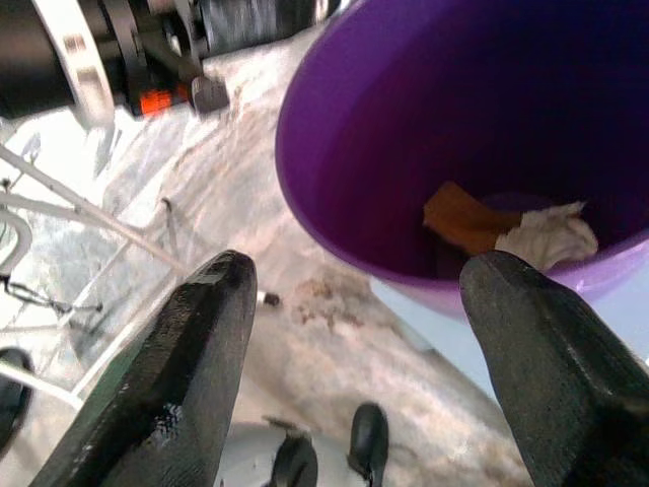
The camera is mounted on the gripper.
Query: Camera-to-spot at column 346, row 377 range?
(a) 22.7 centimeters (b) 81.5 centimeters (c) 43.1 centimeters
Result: b
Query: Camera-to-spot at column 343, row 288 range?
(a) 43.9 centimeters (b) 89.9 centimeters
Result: b
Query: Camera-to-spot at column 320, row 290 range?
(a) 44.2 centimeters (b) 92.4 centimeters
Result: b
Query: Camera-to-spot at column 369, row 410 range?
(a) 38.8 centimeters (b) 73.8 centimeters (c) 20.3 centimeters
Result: b
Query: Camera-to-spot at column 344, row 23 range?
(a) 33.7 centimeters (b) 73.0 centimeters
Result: a
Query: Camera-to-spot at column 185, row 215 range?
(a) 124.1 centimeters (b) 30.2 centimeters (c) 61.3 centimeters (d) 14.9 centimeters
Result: a
